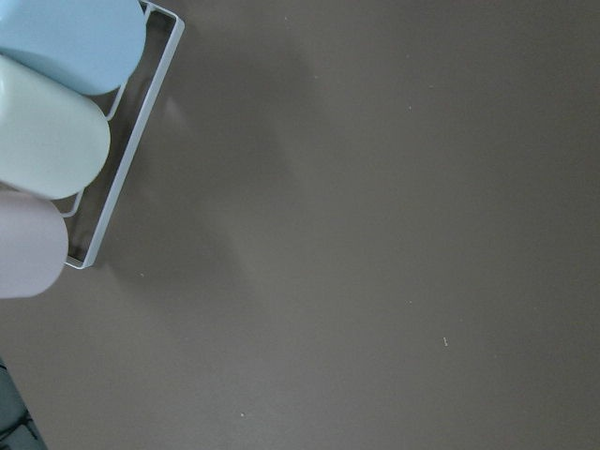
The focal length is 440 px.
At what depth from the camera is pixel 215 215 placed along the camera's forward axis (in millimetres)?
363

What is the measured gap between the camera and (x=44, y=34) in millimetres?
223

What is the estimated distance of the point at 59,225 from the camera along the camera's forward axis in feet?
0.933

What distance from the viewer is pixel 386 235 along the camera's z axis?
35.2cm

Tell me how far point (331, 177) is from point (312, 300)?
0.337 ft

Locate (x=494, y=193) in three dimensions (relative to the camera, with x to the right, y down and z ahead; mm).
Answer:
(151, -27, 340)

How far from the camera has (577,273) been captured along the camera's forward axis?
0.341 meters

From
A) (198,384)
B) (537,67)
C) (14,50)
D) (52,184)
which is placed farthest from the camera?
(198,384)

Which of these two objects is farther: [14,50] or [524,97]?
[524,97]

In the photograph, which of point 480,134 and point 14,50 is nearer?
point 14,50

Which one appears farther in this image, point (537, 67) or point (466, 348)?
point (466, 348)

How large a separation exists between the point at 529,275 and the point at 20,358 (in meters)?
0.446

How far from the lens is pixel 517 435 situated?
1.181 feet

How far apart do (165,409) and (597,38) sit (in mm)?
459

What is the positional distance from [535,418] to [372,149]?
10.17 inches

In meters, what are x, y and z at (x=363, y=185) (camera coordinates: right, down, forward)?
(0.050, -0.034, 0.349)

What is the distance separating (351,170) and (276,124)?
0.232 feet

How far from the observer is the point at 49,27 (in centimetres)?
22.2

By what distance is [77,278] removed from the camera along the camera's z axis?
1.250 ft

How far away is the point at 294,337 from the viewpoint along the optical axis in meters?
0.368

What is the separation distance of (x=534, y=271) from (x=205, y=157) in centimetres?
27.9

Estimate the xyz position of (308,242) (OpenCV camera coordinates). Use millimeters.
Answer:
(7, 12, 358)

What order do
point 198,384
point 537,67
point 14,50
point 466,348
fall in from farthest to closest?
point 198,384 → point 466,348 → point 537,67 → point 14,50
